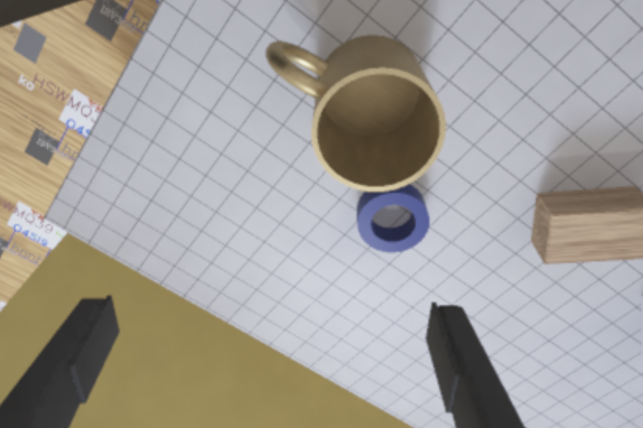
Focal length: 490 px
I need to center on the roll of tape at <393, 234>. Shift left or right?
right
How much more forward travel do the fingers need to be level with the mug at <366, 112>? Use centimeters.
20.8 cm
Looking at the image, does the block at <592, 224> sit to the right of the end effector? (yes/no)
yes
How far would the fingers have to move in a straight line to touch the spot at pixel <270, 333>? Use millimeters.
315 mm
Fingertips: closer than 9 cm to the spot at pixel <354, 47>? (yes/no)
no
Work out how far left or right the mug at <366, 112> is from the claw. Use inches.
1.9 in to the right
